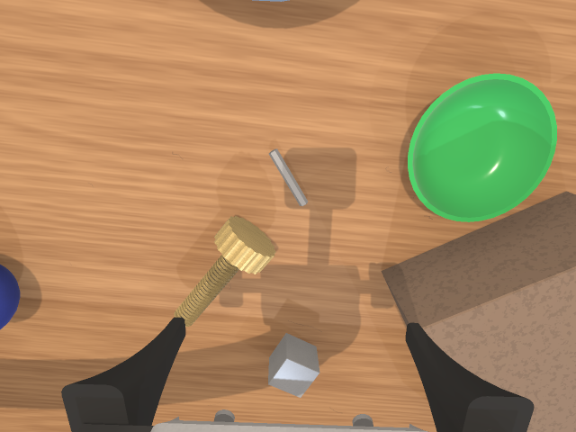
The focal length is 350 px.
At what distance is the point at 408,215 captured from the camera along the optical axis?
0.799ft

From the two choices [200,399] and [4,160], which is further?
[200,399]

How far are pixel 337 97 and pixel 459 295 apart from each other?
0.455 ft

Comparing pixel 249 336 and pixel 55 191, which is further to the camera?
pixel 249 336

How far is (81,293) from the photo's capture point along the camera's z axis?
0.856 feet

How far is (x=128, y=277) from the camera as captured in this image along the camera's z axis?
25.7cm

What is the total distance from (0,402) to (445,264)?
37.8 cm

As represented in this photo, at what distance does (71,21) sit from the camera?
0.650ft

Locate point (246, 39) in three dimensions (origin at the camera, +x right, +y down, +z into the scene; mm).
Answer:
(-24, -103, 203)

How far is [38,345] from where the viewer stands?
27.7cm

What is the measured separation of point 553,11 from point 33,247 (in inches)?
14.40

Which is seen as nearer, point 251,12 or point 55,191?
point 251,12

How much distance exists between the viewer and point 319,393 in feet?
0.983

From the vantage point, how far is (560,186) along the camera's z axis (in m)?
0.238

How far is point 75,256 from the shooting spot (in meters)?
0.250

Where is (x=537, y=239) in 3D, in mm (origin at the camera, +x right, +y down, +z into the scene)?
(152, 14, 211)

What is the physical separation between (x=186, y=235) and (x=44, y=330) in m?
0.144
